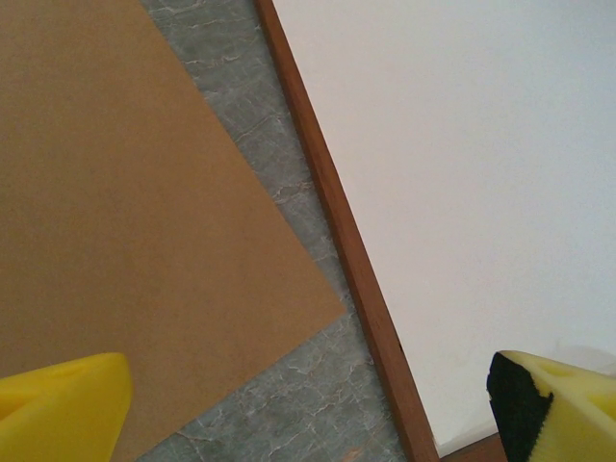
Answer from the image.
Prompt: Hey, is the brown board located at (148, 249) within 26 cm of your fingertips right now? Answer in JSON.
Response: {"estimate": true}

